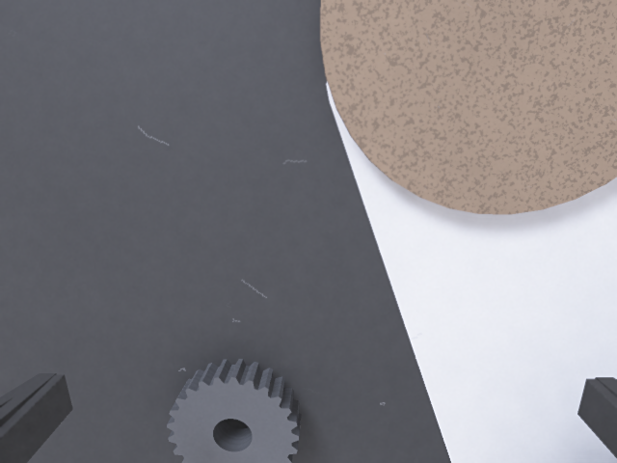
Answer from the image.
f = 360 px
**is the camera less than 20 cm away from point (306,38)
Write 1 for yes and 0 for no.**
1

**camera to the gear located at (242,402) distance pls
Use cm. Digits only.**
10

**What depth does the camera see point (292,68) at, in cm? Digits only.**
9

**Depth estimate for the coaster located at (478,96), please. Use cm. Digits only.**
8

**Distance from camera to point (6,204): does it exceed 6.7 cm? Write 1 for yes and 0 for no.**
1

